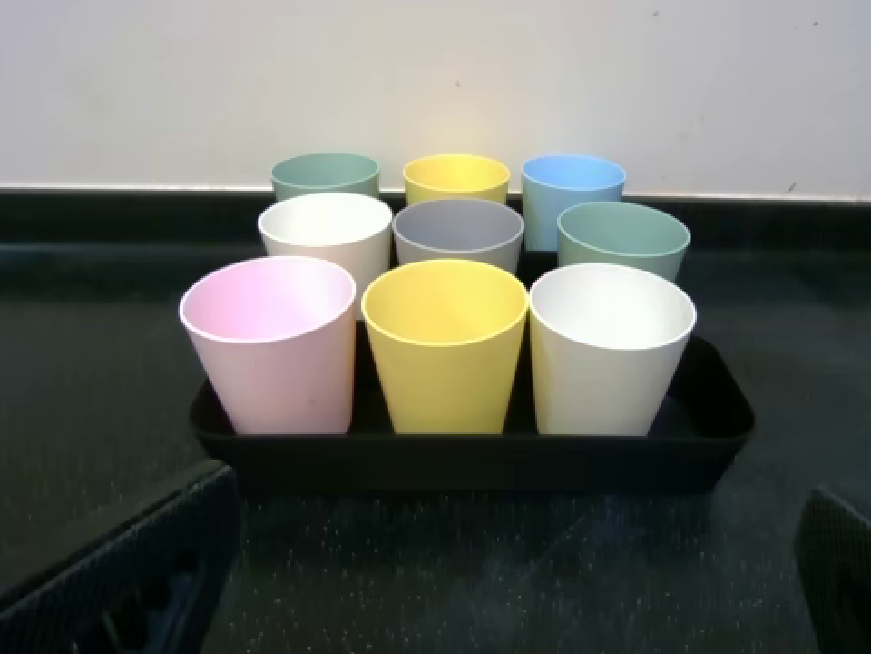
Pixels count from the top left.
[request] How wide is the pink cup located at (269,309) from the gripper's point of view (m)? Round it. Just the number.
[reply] 0.06
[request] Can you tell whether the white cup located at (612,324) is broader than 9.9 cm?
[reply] No
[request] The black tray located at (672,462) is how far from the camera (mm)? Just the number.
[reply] 269
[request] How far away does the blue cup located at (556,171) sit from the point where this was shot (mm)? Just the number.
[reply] 436
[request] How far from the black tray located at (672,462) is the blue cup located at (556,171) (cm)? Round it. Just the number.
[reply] 25
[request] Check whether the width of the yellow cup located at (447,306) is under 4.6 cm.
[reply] No
